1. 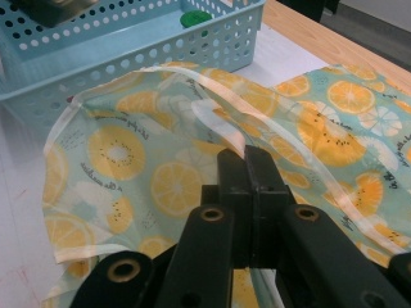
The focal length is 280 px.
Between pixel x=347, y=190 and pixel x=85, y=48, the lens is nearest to pixel x=347, y=190.
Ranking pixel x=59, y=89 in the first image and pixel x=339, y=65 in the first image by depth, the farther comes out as pixel x=339, y=65 in the first image.
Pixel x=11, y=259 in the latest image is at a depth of 234mm.
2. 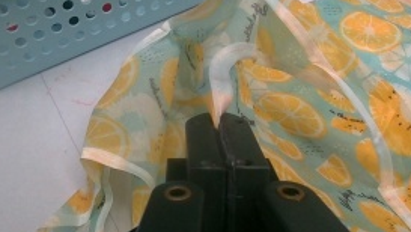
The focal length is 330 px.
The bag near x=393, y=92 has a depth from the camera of 252mm.
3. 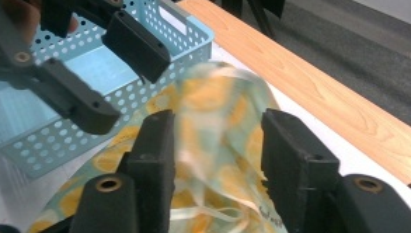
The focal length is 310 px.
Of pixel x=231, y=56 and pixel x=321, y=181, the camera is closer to pixel x=321, y=181.
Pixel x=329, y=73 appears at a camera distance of 1368mm.
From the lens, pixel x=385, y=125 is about 416mm away.
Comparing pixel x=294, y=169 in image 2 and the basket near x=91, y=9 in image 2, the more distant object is the basket near x=91, y=9 in image 2.
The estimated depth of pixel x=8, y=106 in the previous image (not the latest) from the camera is 257mm.
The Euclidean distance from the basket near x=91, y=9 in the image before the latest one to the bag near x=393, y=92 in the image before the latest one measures 242mm.
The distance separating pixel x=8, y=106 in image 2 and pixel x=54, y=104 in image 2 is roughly 39mm.
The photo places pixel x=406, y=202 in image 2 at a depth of 213mm.
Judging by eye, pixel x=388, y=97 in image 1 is 307mm from the camera.
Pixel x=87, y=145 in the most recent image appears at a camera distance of 376mm.
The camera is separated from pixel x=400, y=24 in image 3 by 1475mm.
